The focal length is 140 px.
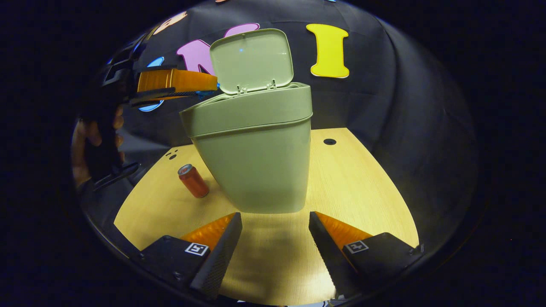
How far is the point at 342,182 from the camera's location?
349 mm

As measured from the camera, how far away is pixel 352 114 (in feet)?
1.73

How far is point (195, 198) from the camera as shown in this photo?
1.245ft

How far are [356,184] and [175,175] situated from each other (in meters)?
0.70

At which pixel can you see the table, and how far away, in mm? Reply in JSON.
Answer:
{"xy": [354, 179], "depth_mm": 350}

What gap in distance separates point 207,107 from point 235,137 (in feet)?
0.19

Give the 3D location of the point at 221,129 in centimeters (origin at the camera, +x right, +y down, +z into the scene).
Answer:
(-6.7, -4.2, 16.9)

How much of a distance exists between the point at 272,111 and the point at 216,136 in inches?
3.37

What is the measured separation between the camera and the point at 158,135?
2.125ft

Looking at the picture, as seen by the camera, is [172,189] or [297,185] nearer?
[297,185]

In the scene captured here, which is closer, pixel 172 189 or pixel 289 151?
pixel 289 151

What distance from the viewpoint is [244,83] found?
289mm

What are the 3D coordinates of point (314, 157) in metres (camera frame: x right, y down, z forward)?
(0.144, -0.001, 0.465)

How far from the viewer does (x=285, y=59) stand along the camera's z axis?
0.24 metres

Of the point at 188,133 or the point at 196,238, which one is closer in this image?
the point at 196,238

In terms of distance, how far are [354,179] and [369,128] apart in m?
0.41

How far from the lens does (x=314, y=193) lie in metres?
0.34

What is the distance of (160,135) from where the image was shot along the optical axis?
0.65m
